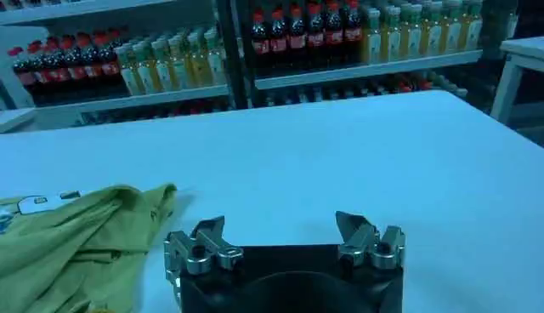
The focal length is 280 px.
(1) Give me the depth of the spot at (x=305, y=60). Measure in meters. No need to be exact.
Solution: 0.92 meters
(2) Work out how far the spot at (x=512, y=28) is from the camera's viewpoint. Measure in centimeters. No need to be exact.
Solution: 83 centimeters
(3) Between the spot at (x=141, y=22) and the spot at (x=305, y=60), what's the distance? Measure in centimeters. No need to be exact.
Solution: 72 centimeters
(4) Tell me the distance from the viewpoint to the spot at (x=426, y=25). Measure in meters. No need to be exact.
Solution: 0.84 meters
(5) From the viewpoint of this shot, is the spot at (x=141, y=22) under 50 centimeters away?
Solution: no
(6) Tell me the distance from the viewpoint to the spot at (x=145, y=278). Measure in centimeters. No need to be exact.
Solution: 26 centimeters
